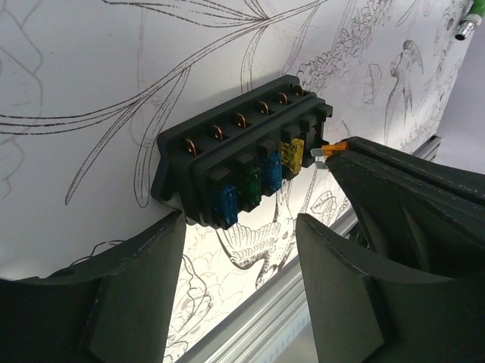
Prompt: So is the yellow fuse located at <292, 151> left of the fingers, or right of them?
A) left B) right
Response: B

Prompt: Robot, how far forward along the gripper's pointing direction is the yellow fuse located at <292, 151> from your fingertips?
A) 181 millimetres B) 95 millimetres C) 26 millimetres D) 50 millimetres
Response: C

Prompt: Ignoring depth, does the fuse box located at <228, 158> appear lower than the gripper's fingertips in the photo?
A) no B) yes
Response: A

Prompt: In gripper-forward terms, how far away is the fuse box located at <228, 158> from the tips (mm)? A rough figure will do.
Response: 7 millimetres.

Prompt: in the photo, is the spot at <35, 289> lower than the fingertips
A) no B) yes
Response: B

